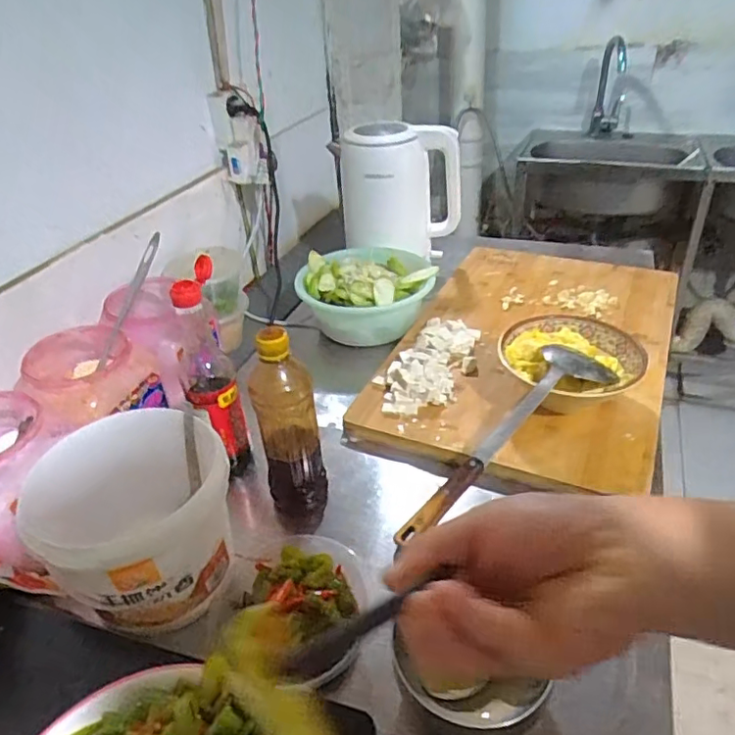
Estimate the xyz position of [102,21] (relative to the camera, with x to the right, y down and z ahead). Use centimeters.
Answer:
(-41.0, -53.5, 89.0)

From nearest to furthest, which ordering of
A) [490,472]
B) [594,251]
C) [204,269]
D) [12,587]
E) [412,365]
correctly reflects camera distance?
[12,587] < [204,269] < [490,472] < [412,365] < [594,251]

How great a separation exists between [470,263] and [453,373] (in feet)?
1.143

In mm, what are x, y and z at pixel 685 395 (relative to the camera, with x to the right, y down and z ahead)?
(1015, 89, 1838)

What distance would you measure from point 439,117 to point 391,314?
1.429 meters

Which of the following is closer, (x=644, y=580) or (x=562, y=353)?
(x=644, y=580)

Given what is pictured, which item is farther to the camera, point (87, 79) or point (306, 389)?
point (87, 79)

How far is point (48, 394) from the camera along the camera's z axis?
24.57 inches

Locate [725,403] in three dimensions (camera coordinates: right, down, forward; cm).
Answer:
(113.7, 11.4, 182.8)

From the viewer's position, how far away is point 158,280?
2.694 feet

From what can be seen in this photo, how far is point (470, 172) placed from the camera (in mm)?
1863

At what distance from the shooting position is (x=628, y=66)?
168.9 centimetres

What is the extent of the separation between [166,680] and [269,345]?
28.0cm

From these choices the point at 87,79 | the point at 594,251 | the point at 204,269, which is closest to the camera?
the point at 204,269

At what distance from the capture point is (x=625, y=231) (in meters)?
1.816

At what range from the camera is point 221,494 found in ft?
1.783

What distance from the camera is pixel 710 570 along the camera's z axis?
249mm

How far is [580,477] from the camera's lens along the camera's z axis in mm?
631

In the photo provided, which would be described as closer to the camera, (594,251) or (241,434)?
(241,434)

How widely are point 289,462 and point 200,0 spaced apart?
737 mm

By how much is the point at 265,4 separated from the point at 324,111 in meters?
0.248

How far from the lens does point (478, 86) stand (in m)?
1.751

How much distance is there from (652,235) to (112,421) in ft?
5.778
